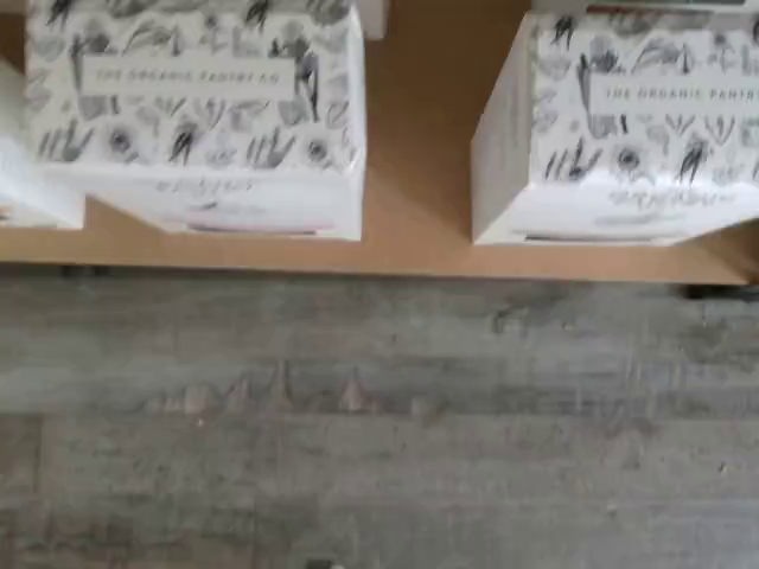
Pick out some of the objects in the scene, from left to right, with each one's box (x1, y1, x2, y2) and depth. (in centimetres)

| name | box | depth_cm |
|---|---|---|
| white patterned box | [0, 58, 85, 229] | 36.9 |
| white patterned box | [27, 0, 366, 239] | 25.9 |
| white patterned box | [472, 12, 759, 244] | 25.9 |

